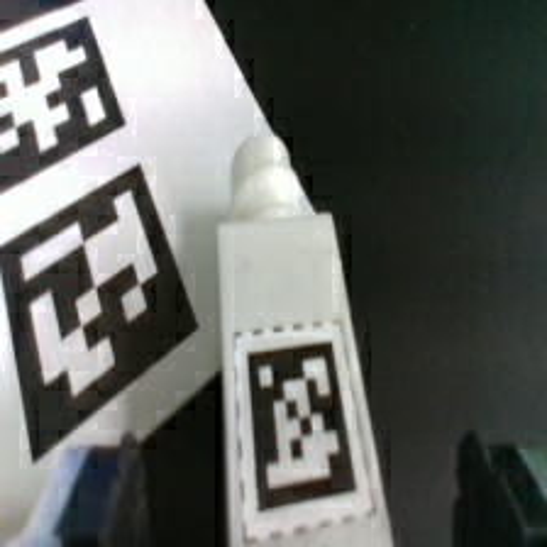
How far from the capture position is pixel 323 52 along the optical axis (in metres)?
0.181

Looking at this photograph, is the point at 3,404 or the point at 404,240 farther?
the point at 404,240

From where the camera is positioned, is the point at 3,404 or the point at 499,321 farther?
the point at 499,321

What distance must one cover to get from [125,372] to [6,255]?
0.162 ft

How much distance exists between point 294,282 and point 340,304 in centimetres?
1.1

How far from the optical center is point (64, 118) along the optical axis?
0.151 meters

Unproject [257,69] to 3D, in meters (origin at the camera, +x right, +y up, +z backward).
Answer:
(-0.009, 0.050, -0.173)

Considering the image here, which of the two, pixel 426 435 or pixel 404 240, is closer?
pixel 426 435

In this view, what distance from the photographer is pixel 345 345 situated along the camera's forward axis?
0.088 meters

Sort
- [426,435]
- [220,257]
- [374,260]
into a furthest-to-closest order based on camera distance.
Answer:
[374,260]
[426,435]
[220,257]

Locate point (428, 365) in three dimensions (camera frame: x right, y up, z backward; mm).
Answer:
(48, -17, -124)

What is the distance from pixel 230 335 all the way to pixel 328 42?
12.6 centimetres

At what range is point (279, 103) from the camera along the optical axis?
0.165 metres

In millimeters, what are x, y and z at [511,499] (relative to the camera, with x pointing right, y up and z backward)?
(42, -23, -70)

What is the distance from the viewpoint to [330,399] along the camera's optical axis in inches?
3.24

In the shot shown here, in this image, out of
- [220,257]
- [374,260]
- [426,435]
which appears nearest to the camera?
[220,257]

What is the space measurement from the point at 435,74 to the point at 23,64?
18.2cm

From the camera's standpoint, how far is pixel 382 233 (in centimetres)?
14.3

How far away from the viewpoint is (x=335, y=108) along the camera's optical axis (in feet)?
0.548

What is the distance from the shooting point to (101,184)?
140mm

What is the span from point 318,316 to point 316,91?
9.5cm

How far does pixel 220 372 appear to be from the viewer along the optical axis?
4.58 inches
